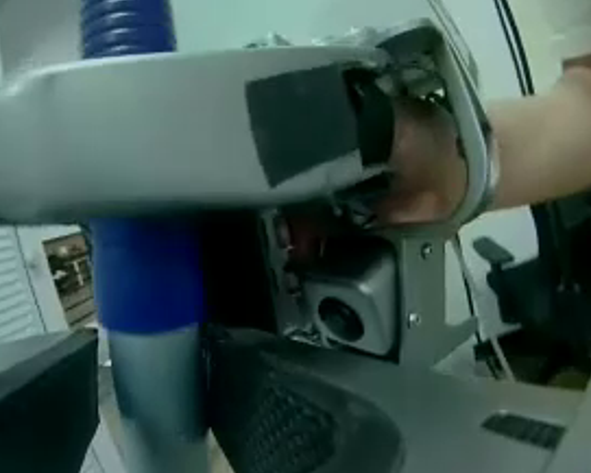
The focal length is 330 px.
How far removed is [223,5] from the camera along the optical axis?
1227mm

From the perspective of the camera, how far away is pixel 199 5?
4.047 feet

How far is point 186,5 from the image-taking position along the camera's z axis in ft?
4.061

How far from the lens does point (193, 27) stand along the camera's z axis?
1.266 m

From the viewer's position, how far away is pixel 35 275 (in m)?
0.533

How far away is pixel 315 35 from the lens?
4.101ft

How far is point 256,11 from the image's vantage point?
1.230m
